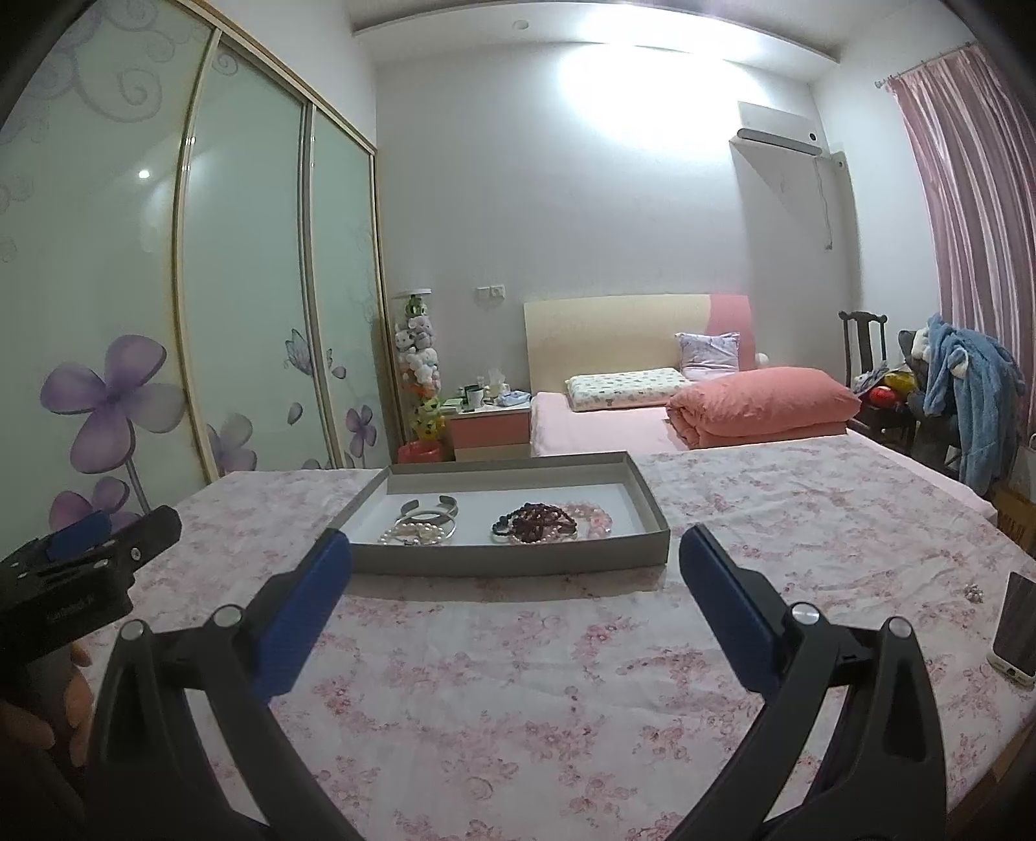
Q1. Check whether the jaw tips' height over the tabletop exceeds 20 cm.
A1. No.

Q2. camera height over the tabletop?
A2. 21.0 cm.

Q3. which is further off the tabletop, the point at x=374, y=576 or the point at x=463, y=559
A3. The point at x=463, y=559.

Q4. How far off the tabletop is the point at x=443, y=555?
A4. 2.6 cm.

